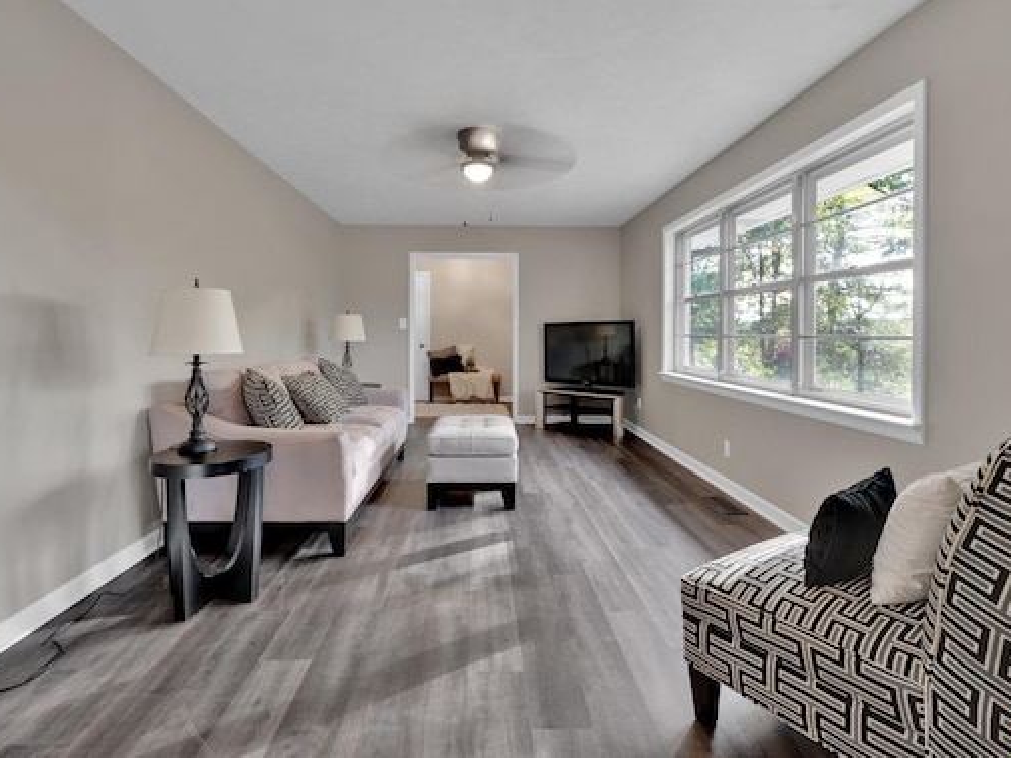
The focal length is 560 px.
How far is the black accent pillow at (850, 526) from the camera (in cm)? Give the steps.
Edges: (882, 468), (840, 584)
Real size ≈ 32.2 cm
Apparent size = sqrt((882 - 840)^2 + (584 - 468)^2) = 123 px
Depth = focal length * real size / apparent size = 560 * 32.2 / 123 = 146.6 cm
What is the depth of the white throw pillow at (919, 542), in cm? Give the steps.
Edges: (980, 462), (874, 603)
Real size ≈ 40.8 cm
Apparent size = sqrt((980 - 874)^2 + (603 - 462)^2) = 176 px
Depth = focal length * real size / apparent size = 560 * 40.8 / 176 = 129.8 cm
